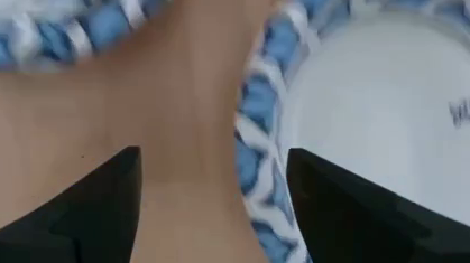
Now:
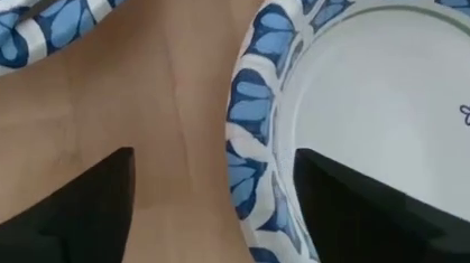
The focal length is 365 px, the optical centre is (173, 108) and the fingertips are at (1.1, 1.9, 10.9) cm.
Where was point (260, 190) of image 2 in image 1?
[262, 173]
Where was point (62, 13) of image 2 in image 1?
[103, 20]
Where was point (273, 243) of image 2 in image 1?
[270, 216]
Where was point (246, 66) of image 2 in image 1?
[255, 66]
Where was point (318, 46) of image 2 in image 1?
[322, 50]
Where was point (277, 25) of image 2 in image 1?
[285, 31]
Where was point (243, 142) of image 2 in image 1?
[250, 132]
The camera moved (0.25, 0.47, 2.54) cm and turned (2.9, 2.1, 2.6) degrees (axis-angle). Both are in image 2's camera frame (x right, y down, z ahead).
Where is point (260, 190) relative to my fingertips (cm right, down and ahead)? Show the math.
Same point in image 1: (262, 173)
Lens distortion: small
With the camera's turn undone = (262, 173) rotated by (-2.9, -2.1, -2.6) degrees = (252, 188)
Disparity in x = 252 − 260 = -8 px, too small to triangulate
Depth by eye ≈ 12.7 cm
Right of the camera = (x − centre x) × depth ÷ focal length = (260 − 173) × 12.7 ÷ 365 = 3.0 cm
Down from the camera = (y − centre y) × depth ÷ focal length = (190 − 108) × 12.7 ÷ 365 = 2.9 cm
Offset = (right, down, depth) − fingertips = (3.0, 2.9, 12.7) − (1.1, 1.9, 10.9) = (1.9, 1.0, 1.8) cm
Would closing now pinch that exact spot? maybe
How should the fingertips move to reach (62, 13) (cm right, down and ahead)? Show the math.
Same point in image 1: (103, 20)
Lens distortion: small
With the camera's turn undone = (103, 20) rotated by (-2.9, -2.1, -2.6) degrees = (86, 42)
Disparity in y = 42 − 13 = 29 px
Pixels from centre = 42 − 108 = -66 px
Depth = (focal length × move down − pixels from centre × move ahead) ÷ disparity = (365 × 0.47 − (-66) × 2.54) ÷ 29 = (171.55 − (-167.64)) ÷ 29 = 339.19 ÷ 29 = 11.7 cm
Right of the camera = (x − centre x) × depth ÷ focal length = (62 − 173) × 11.7 ÷ 365 = -3.6 cm
Down from the camera = (y − centre y) × depth ÷ focal length = (13 − 108) × 11.7 ÷ 365 = -3.0 cm
Offset = (right, down, depth) − fingertips = (-3.6, -3.0, 11.7) − (1.1, 1.9, 10.9) = (-4.7, -4.9, 0.8) cm
Would closing now pinch that exact spot? no
